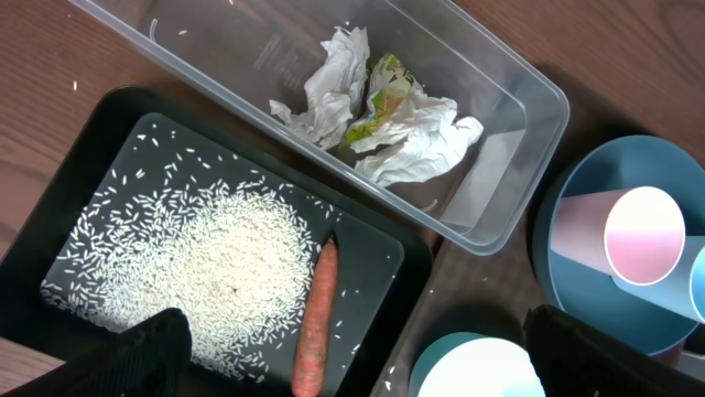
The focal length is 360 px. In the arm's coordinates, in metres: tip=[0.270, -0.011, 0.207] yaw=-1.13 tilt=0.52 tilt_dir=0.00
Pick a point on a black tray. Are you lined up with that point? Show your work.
Black tray: pixel (40, 326)
Going straight down, the gripper lands at: (294, 241)
Offset right in the image ≈ -0.181 m
Offset up in the image ≈ -0.058 m
Image right, in the arm's axes = (cos(yaw), sin(yaw)) = (cos(-1.13), sin(-1.13)) = (0.427, -0.904)
Image up, in the arm's axes = (-sin(yaw), cos(yaw)) = (0.904, 0.427)
Move = offset right * image right + offset up * image up = -0.181 * (0.427, -0.904) + (-0.058) * (0.904, 0.427) = (-0.130, 0.139) m
Goal = tip + move = (0.270, -0.011) + (-0.130, 0.139) = (0.140, 0.128) m
Distance to move = sqrt((-0.130)^2 + 0.139^2) = 0.190 m
Lined up (within 0.02 m)? 0.190 >= 0.02, so no
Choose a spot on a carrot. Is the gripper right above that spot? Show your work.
Carrot: pixel (312, 347)
Going straight down, the gripper lands at: (294, 241)
Offset right in the image ≈ 0.013 m
Offset up in the image ≈ -0.082 m
Image right, in the arm's axes = (cos(yaw), sin(yaw)) = (cos(-1.13), sin(-1.13)) = (0.427, -0.904)
Image up, in the arm's axes = (-sin(yaw), cos(yaw)) = (0.904, 0.427)
Move = offset right * image right + offset up * image up = 0.013 * (0.427, -0.904) + (-0.082) * (0.904, 0.427) = (-0.069, -0.047) m
Goal = tip + move = (0.270, -0.011) + (-0.069, -0.047) = (0.201, -0.058) m
Distance to move = sqrt((-0.069)^2 + (-0.047)^2) = 0.083 m
Lined up (within 0.02 m)? 0.083 >= 0.02, so no
